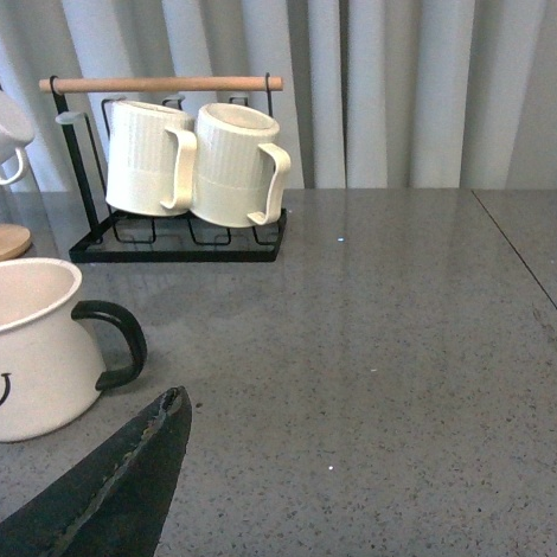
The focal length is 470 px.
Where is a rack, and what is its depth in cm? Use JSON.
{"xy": [121, 237], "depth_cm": 56.2}
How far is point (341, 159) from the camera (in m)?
0.716
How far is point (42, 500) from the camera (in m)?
0.066
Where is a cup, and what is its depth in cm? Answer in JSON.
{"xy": [29, 370], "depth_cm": 26.9}
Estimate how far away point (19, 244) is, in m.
0.536
